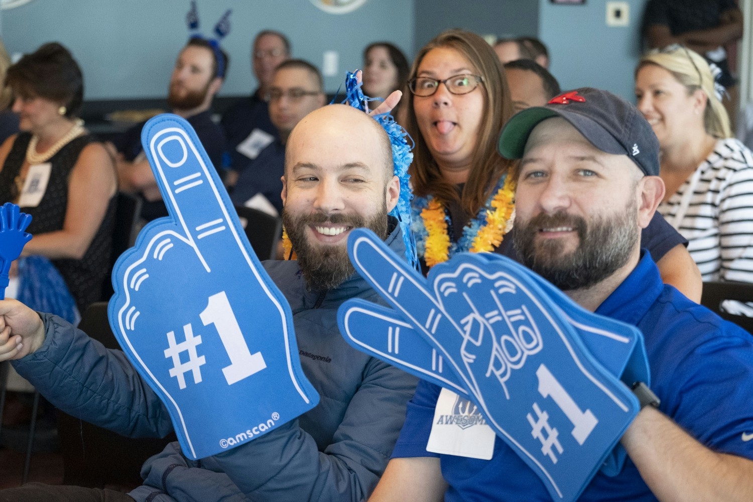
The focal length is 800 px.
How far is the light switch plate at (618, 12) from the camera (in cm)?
527.7
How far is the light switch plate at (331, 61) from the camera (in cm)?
641.4
